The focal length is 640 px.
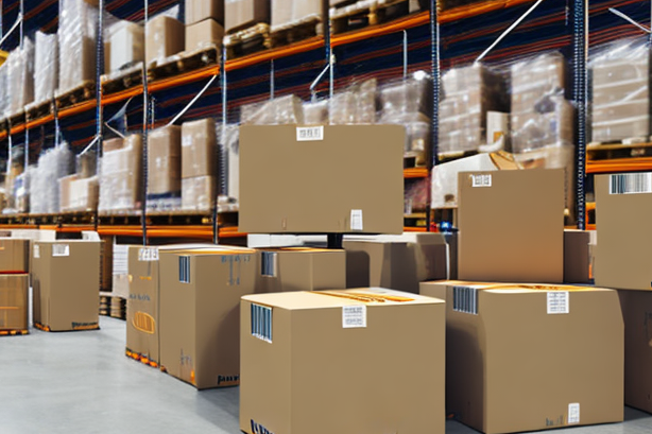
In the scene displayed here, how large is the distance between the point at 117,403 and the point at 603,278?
6.49ft

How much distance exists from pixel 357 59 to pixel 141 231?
2357mm

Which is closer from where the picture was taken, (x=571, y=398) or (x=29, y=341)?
(x=571, y=398)

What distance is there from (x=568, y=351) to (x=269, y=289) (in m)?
1.23

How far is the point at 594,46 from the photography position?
3.17 meters

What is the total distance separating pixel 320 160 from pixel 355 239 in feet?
2.49

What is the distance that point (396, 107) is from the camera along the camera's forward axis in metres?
3.70

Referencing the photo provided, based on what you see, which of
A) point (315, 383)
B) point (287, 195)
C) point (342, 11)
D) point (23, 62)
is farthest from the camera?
point (23, 62)

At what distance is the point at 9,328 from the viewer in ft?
14.2

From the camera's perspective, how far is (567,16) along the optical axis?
3.27 meters

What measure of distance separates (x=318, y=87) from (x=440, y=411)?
272cm

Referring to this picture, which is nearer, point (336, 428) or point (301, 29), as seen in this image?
point (336, 428)

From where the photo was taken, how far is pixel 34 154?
8104mm

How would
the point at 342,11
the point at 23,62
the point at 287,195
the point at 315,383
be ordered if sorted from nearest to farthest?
the point at 315,383
the point at 287,195
the point at 342,11
the point at 23,62

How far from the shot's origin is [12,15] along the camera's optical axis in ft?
29.0

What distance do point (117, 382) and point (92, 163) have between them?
384 centimetres

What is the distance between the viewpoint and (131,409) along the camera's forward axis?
8.35 feet

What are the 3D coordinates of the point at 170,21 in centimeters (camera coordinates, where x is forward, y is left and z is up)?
(521, 127, 160)

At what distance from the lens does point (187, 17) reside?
16.7 ft

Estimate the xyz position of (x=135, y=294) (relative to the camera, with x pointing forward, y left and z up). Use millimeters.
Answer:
(3514, 1049, -426)

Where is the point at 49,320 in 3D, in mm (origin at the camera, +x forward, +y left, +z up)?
(4466, 1937, -728)

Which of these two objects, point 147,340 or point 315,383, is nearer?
point 315,383

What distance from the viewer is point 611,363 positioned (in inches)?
91.9
